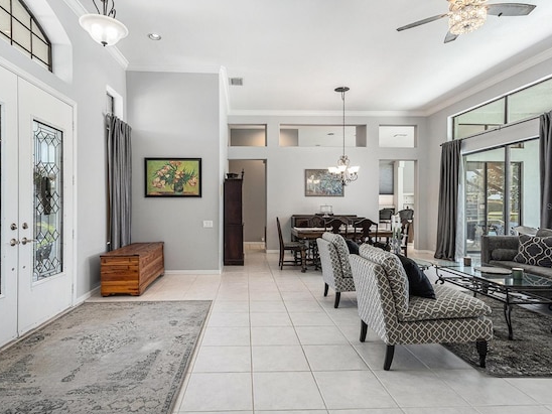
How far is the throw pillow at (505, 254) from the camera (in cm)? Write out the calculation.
Endpoints: (491, 254), (516, 254)
True size ≈ 36.5 cm
Size in the image = 516 − 491 = 25 px
Focal length ≈ 320 px
Depth = focal length × true size / size in the image = 320 × 36.5 / 25 = 467.2 cm
